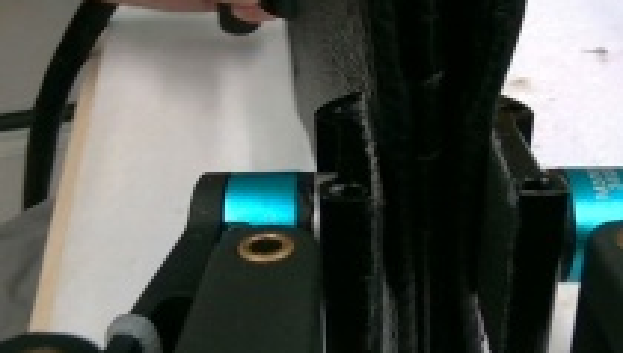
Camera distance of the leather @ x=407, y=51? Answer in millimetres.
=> Looks like 82 mm.
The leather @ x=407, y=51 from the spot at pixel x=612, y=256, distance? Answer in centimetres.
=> I get 3.5 cm.
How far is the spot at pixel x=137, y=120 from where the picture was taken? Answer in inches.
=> Approximately 12.7 in.
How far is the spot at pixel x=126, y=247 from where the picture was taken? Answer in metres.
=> The depth is 0.254 m.
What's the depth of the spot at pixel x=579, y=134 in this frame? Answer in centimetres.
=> 26.7 cm or so.
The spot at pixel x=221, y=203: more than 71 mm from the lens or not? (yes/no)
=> Yes.
